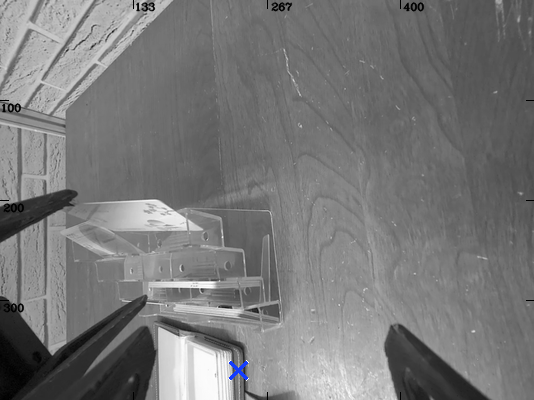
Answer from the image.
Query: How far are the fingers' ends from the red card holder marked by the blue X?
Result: 7.3 in
